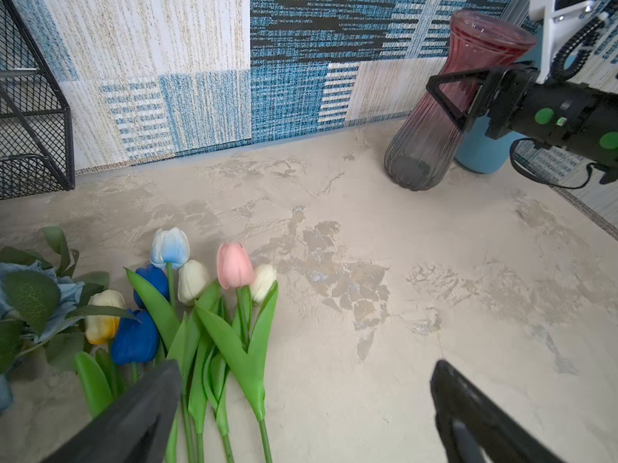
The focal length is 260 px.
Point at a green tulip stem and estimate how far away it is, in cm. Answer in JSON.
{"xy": [170, 270], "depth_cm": 27.3}
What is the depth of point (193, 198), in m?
0.369
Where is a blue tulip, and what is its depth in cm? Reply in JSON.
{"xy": [136, 338], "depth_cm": 22.6}
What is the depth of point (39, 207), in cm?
32.2
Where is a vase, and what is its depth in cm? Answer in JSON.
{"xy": [487, 43], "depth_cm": 29.5}
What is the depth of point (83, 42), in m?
0.292
